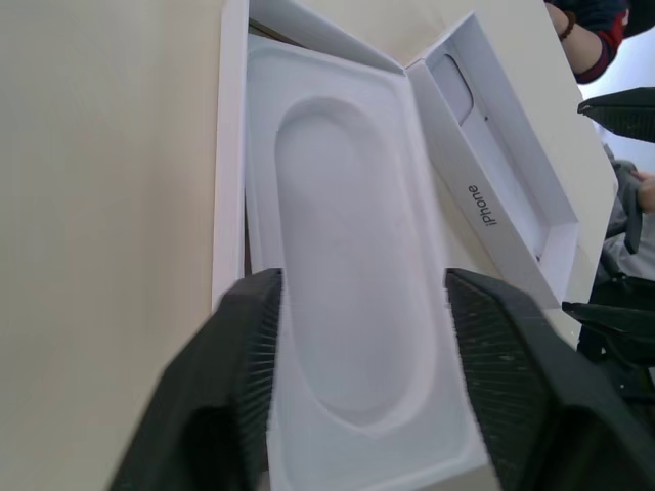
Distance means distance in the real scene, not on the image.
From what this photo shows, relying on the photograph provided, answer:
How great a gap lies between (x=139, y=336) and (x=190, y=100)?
88 millimetres

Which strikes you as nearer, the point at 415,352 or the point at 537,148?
the point at 415,352

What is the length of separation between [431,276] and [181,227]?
111 millimetres

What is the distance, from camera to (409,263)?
184 mm

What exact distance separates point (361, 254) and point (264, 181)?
0.185ft

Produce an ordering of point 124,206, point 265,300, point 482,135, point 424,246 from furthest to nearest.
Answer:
point 482,135, point 424,246, point 124,206, point 265,300

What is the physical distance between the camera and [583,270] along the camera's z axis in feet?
1.28

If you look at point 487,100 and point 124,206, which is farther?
point 487,100

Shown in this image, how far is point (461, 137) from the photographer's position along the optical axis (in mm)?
230

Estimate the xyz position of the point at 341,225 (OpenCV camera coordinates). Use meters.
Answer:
(0.006, -0.009, 0.167)

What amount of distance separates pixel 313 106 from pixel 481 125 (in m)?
0.18

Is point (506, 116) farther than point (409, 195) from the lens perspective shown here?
Yes

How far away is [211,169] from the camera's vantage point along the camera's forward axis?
0.501 feet

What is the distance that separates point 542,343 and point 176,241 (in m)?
0.12

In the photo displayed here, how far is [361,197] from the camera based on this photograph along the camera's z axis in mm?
181

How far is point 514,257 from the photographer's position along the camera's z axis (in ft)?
0.89

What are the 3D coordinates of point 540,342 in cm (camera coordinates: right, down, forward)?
(3.5, 1.6, 6.5)

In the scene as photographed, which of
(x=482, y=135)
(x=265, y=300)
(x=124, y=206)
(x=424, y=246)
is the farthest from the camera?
(x=482, y=135)

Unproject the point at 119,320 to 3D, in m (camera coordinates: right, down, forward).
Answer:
(-0.064, 0.023, 0.123)

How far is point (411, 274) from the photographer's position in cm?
18.4

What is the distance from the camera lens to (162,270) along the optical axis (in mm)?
134

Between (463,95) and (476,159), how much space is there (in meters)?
0.09

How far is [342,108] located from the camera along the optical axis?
19.3 cm
